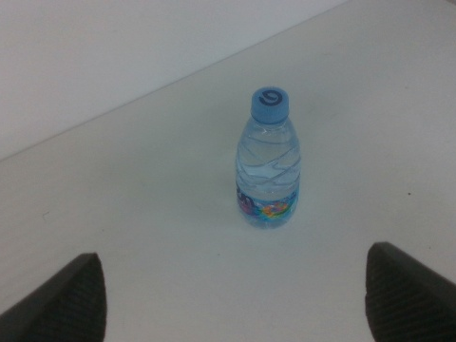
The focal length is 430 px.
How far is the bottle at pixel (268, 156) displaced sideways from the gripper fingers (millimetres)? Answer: Right by 35 millimetres.
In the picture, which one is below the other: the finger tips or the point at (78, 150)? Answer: The finger tips.
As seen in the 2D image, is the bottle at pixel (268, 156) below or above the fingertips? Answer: Above.
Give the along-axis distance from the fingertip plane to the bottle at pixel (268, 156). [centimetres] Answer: Approximately 25.8 centimetres.
